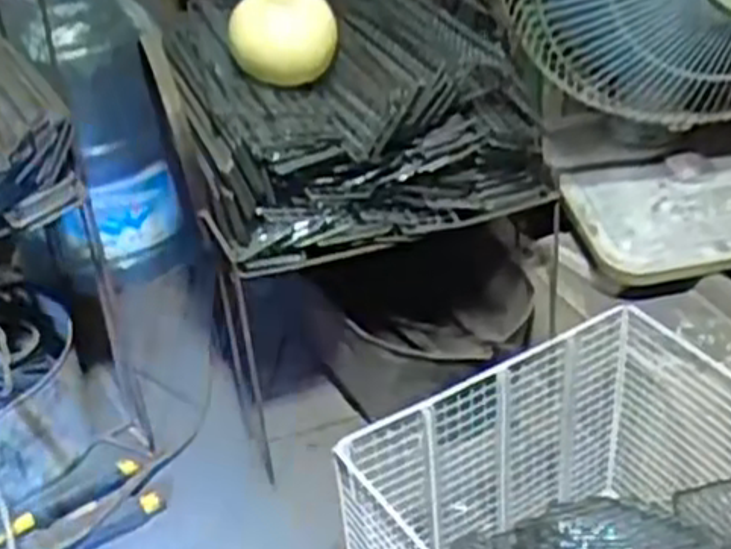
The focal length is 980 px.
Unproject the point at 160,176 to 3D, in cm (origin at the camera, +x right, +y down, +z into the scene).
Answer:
(-25.0, -11.9, 118.8)

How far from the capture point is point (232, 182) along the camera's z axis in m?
0.802

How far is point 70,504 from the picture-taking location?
99.3 centimetres

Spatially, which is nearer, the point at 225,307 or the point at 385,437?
the point at 385,437

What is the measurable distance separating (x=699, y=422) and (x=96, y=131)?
28.54 inches

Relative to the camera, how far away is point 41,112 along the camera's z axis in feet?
2.681

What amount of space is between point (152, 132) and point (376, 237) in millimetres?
399

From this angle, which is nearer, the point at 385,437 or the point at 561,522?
the point at 385,437

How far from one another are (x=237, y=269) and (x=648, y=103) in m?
0.394

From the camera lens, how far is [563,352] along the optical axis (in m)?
0.840

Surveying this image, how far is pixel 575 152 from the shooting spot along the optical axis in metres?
1.039

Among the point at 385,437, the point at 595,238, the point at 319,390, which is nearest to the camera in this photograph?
the point at 385,437

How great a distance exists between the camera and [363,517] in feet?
2.507

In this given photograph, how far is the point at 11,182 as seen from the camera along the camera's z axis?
2.662ft

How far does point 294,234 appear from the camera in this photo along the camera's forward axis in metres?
0.840

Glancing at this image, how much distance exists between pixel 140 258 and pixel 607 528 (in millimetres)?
647

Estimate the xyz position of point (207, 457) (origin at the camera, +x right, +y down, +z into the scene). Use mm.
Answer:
(-173, 199, 1066)

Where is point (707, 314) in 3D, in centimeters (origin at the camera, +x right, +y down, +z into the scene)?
(33.0, 3.9, 94.9)

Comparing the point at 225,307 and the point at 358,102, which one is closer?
the point at 358,102

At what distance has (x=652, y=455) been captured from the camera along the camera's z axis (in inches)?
36.25

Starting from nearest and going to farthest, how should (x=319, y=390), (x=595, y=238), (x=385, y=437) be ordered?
(x=385, y=437)
(x=595, y=238)
(x=319, y=390)

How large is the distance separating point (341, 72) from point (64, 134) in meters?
0.240

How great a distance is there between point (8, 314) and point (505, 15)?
58.5cm
